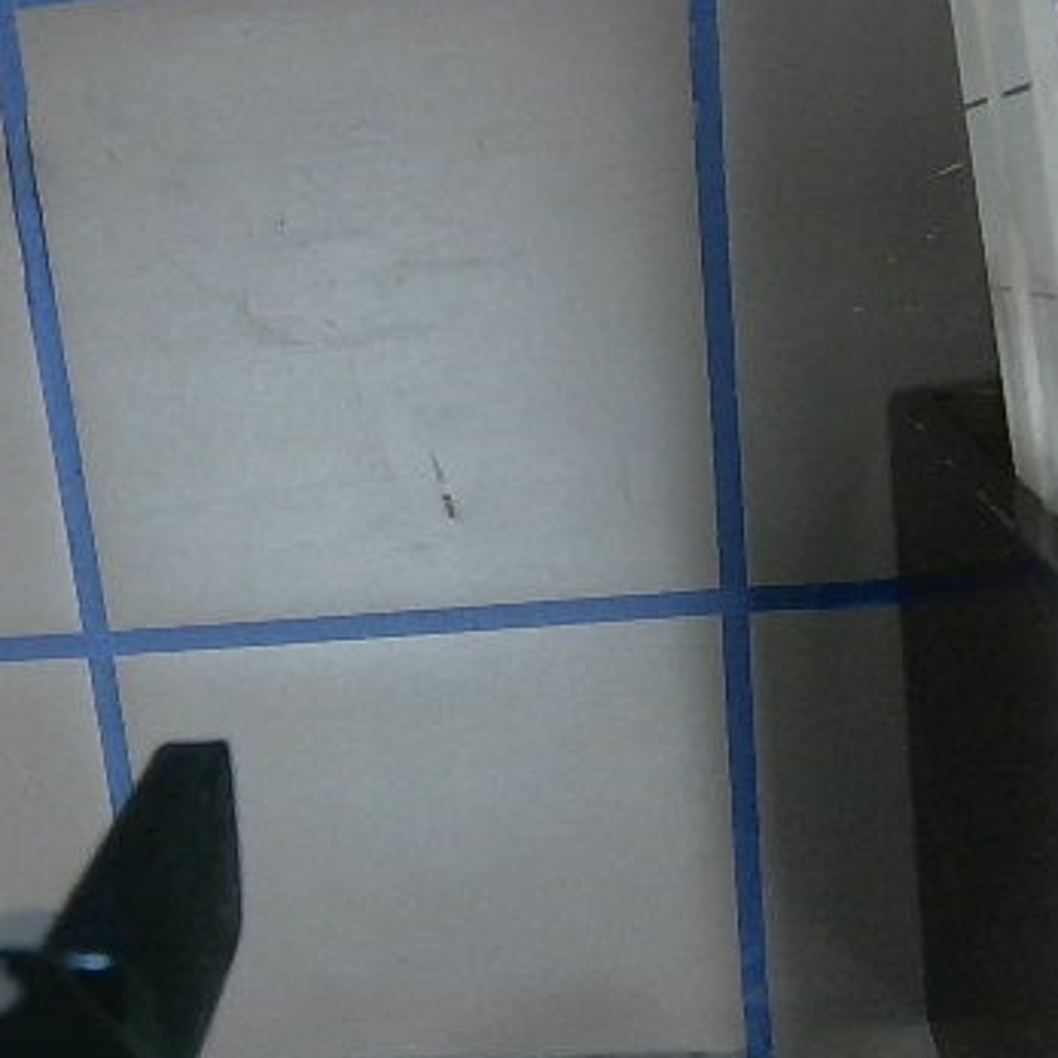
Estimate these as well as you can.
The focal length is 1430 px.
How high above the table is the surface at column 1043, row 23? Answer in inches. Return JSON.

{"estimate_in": 6.4}

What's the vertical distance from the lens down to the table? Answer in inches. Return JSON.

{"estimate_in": 19.7}

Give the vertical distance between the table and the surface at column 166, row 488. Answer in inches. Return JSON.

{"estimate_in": 0.0}

